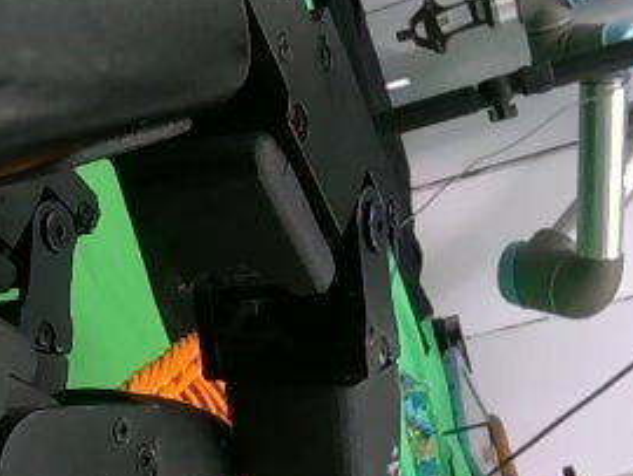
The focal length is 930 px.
Prompt: distance camera the spot at (x=629, y=301)
Response: 1.86 meters.

Prompt: Which is nearer to the camera, would you say: the spot at (x=207, y=442) or the spot at (x=540, y=55)?
Response: The spot at (x=207, y=442).

Prompt: Depth to the spot at (x=3, y=399), please.
Response: 0.12 meters.

